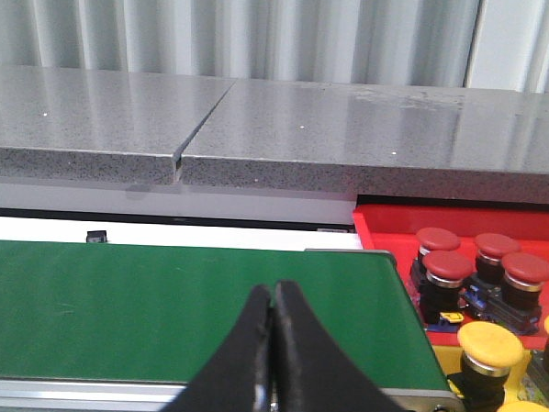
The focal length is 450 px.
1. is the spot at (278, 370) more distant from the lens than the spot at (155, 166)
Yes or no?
no
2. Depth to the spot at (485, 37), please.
103.1 cm
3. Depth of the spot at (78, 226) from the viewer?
55.5 cm
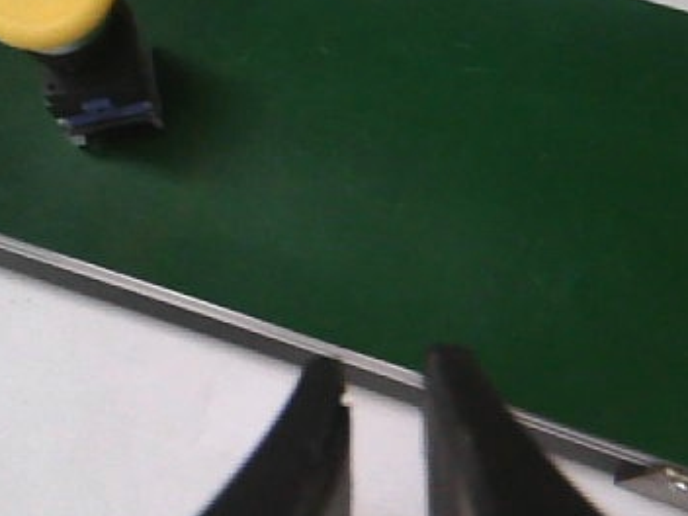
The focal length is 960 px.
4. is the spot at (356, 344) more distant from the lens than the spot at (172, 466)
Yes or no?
no
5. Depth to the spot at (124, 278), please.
30.4 cm
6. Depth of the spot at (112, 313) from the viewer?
37.2 cm
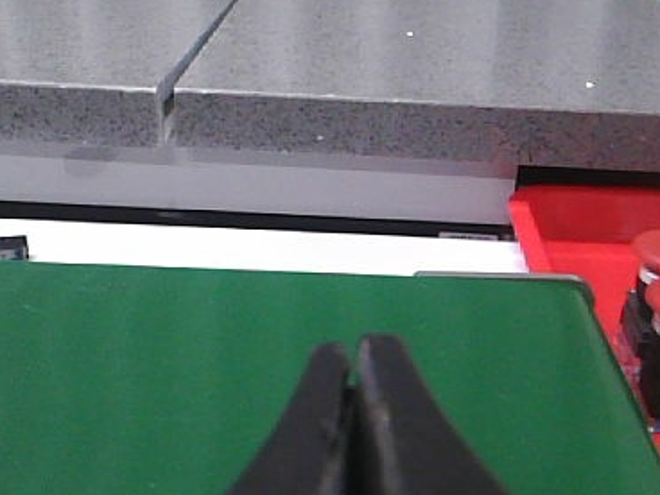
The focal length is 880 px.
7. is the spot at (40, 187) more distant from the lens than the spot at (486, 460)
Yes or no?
yes
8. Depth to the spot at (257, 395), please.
31.6 cm
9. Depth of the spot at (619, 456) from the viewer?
29.3 cm
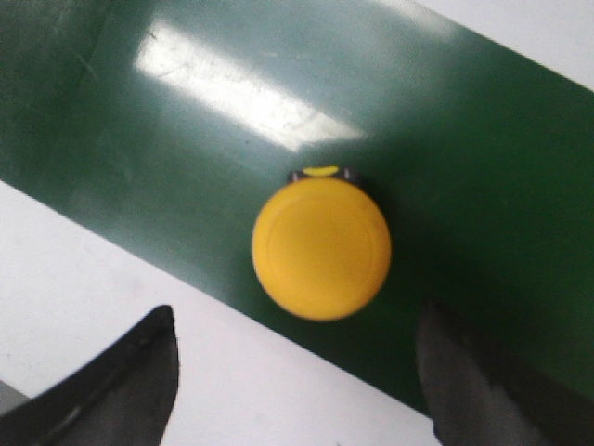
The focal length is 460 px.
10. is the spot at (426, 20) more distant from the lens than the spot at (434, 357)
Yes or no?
yes
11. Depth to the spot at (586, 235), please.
18.5 cm
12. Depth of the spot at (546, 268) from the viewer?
18.8 cm
